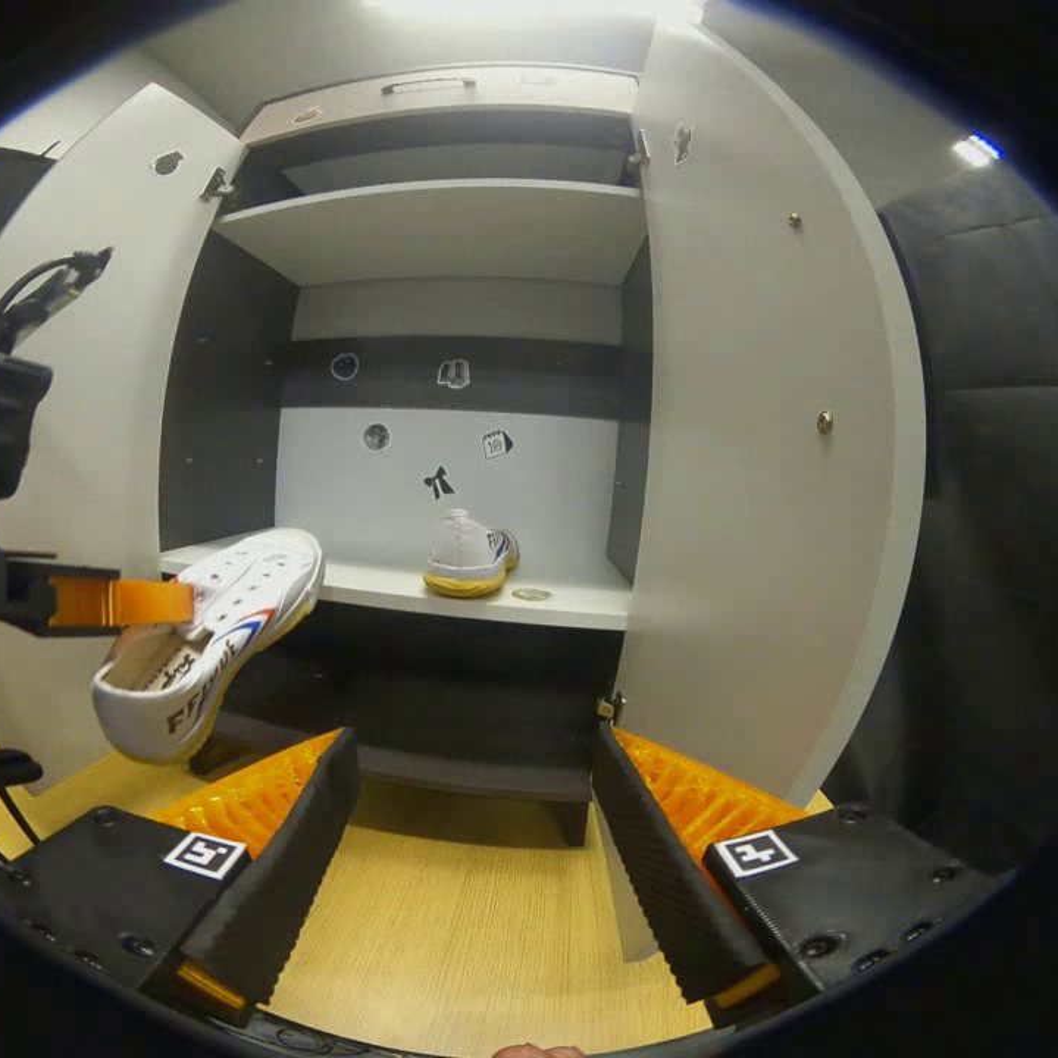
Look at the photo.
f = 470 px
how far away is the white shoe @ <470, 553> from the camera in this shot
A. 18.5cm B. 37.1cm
B. 37.1cm
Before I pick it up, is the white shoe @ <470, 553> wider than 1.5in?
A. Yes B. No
A. Yes
